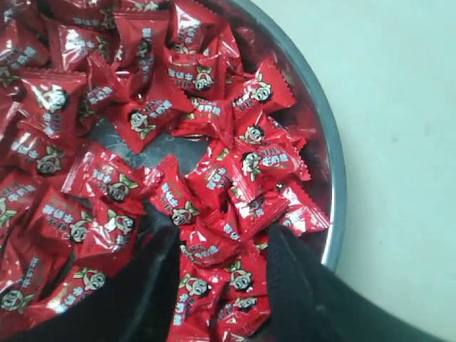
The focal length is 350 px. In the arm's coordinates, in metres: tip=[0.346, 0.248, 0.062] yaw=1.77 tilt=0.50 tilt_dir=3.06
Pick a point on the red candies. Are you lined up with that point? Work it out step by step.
Red candies: at (213, 178)
Spot straight below the gripper: (206, 233)
Gap right in the image ~ 0.005 m
Gap up in the image ~ 0.028 m
Image right, in the arm's axes = (cos(yaw), sin(yaw)) = (cos(1.77), sin(1.77)) = (-0.198, 0.980)
Image up, in the arm's axes = (-sin(yaw), cos(yaw)) = (-0.980, -0.198)
Move = gap right * image right + gap up * image up = 0.005 * (-0.198, 0.980) + 0.028 * (-0.980, -0.198) = (-0.028, -0.001) m
Goal = tip + move = (0.346, 0.248) + (-0.028, -0.001) = (0.318, 0.247) m
Length of the move = sqrt((-0.028)**2 + (-0.001)**2) = 0.028 m
Lined up (within 0.02 m)? 0.028 >= 0.02, so no
